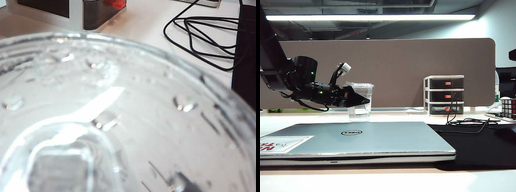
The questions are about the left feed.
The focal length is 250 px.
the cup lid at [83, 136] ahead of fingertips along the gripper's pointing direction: 0.096 m
